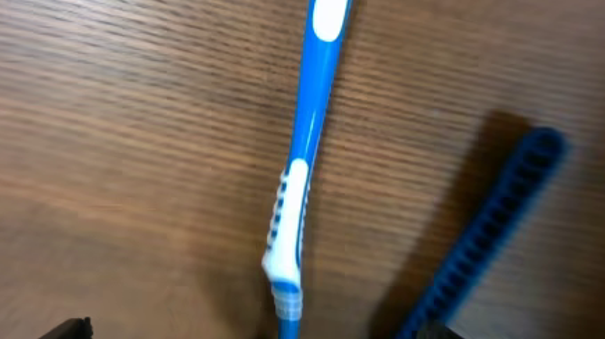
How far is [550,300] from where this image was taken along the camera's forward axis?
0.504 ft

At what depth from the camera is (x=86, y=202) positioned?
0.446 ft

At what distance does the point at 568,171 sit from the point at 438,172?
38mm

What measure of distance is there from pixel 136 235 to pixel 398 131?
87 millimetres

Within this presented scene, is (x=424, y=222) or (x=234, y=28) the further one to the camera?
(x=424, y=222)

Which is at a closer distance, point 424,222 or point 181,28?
point 181,28

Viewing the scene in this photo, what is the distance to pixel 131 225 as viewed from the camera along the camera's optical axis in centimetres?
13.9

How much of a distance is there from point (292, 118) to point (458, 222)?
0.199 ft

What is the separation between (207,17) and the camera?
0.399 ft

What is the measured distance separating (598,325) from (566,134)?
6.9cm

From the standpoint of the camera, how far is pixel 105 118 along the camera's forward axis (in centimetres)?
12.8

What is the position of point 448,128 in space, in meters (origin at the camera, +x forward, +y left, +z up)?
(0.134, -0.041, 0.012)

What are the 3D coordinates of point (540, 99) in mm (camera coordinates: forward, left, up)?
(133, -66, 20)

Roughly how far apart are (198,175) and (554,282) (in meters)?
0.119

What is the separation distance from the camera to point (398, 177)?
138mm

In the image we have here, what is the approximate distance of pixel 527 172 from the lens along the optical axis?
0.132 metres

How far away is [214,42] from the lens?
124mm

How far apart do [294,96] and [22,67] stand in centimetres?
7.9

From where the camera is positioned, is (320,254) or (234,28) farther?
(320,254)

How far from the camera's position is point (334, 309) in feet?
0.498

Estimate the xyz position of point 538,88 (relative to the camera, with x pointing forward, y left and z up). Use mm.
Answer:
(132, -65, 22)
